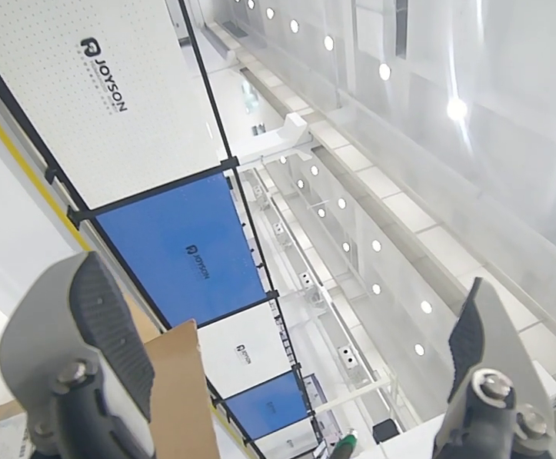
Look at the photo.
> How far into the scene is point (x=91, y=43), counting from the camera?
201 centimetres
> Is point (x=48, y=104) in excess of 140 centimetres from the lens? Answer yes or no.
yes
> Check: point (x=197, y=234) nearer than 400 centimetres to camera? Answer yes or no.
yes
> Taking point (x=101, y=85) as the reference, how far behind it is point (x=108, y=216) in depth?
45 centimetres
> If you stretched a string from point (x=48, y=104) straight to point (x=101, y=85), how long would it be?
32 centimetres
> Camera distance of point (x=109, y=80)?
213 centimetres
> Give the depth of point (x=101, y=109) relative to the camera.
220 centimetres
> Between point (x=109, y=80) and point (x=101, y=109), how far is it?
18 centimetres
